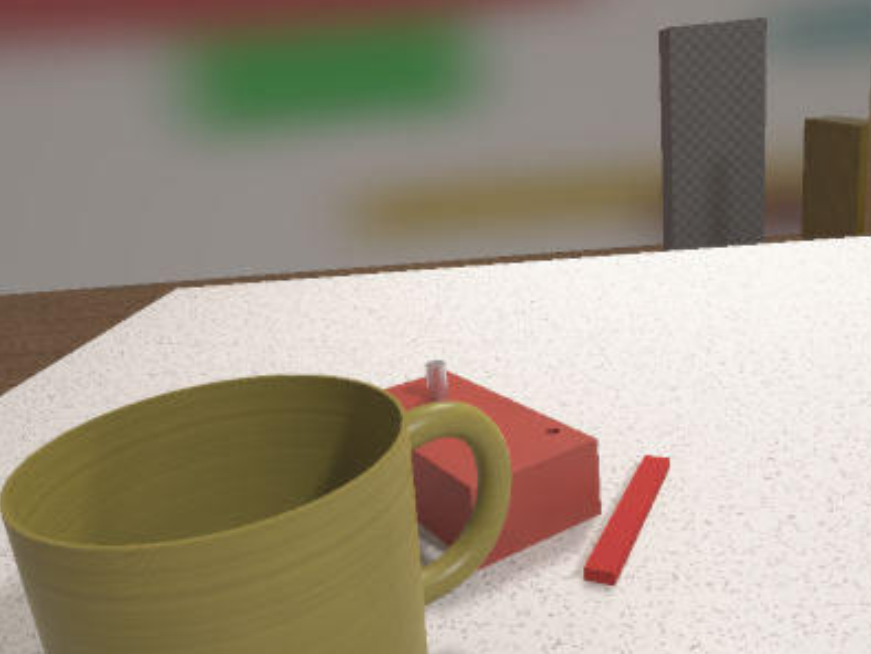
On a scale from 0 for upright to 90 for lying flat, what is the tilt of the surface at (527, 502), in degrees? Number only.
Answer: 0
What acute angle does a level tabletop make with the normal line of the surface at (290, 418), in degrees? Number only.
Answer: 1
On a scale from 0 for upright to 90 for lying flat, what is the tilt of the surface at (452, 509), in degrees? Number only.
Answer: 0
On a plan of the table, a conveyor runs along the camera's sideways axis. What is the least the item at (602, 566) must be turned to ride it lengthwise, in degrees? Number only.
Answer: 63
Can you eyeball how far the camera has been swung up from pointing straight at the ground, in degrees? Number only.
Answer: 74
